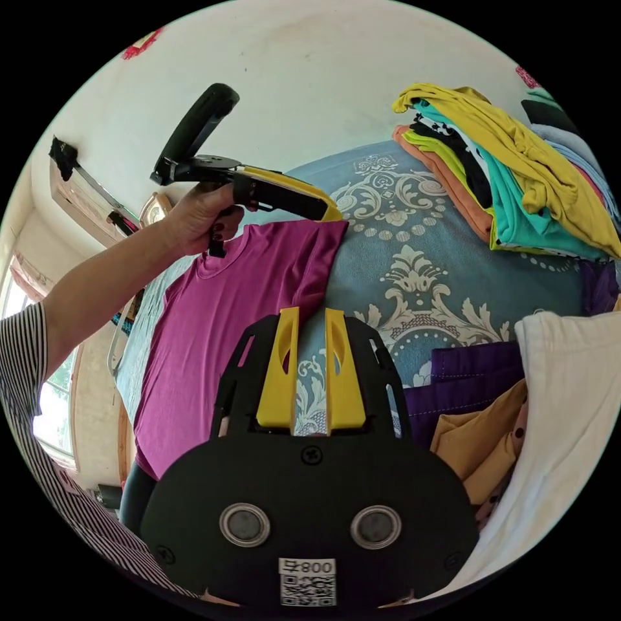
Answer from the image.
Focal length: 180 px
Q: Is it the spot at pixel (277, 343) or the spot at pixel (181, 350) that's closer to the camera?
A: spot at pixel (277, 343)
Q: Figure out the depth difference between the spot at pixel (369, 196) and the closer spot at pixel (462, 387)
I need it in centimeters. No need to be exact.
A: 16
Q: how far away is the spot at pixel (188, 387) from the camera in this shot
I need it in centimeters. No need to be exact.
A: 25
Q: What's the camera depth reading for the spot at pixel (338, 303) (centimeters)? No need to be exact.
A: 19
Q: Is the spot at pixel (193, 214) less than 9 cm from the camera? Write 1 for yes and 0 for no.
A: 0
